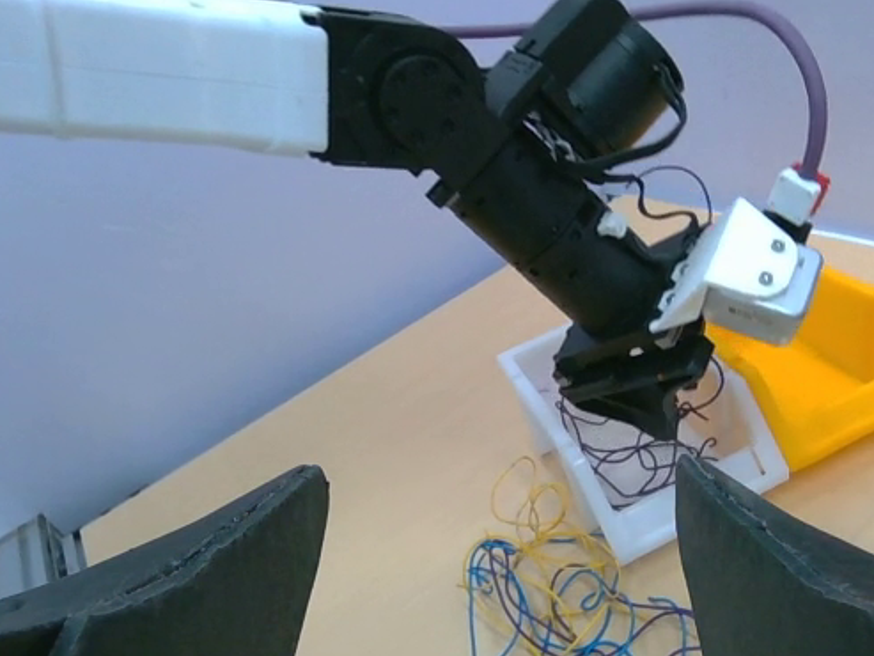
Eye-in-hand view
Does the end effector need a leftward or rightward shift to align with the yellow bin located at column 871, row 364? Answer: Right, judging by the image.
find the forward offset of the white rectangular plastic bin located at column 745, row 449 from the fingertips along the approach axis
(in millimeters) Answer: 166 millimeters from the fingertips.
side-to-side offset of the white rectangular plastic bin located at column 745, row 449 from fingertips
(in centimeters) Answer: That's 14.3 centimeters to the right.
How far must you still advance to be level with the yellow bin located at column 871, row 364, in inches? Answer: Looks like 9.6 inches.
